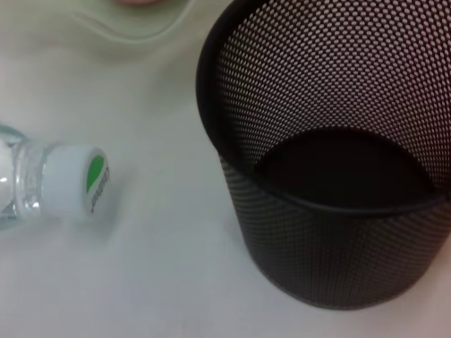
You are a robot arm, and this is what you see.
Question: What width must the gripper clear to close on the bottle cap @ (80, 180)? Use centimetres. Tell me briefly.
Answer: Around 2.7 cm, I'd say.

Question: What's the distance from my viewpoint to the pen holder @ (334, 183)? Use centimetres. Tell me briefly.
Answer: Roughly 23.5 cm from the viewpoint.

